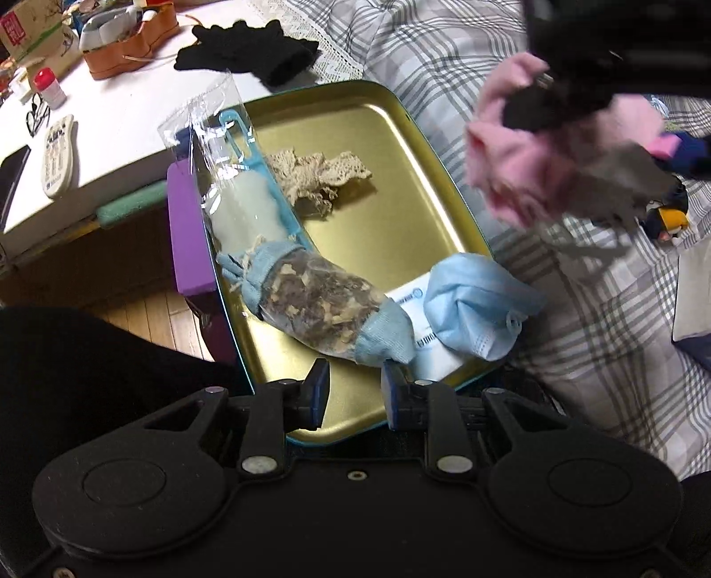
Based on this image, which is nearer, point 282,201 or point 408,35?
point 282,201

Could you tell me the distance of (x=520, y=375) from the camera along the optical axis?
22.0 cm

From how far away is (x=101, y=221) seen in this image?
313 millimetres

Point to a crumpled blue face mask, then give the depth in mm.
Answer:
[475, 307], 198 mm

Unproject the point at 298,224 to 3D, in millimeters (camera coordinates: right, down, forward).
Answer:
(-43, -46, 231)

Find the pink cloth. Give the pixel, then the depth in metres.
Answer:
(511, 160), 0.093 metres

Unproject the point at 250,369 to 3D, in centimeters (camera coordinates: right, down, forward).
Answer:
(-7.1, 5.2, 20.6)

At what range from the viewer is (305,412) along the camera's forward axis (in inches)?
3.91

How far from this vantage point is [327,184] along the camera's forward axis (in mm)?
251

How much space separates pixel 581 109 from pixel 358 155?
0.245 m

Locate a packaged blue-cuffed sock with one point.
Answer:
(311, 303)

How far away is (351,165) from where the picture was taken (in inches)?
10.37

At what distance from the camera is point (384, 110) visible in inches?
11.96

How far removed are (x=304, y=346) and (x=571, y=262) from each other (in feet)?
0.684

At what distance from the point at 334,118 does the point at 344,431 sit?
0.283 meters

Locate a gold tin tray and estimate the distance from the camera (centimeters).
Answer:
(400,146), 29.7 centimeters

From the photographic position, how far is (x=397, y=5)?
0.282 m

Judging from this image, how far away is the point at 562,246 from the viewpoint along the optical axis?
215 millimetres

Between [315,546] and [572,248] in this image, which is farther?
[572,248]

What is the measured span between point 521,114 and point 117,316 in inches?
25.39

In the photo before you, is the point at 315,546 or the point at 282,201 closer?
the point at 315,546
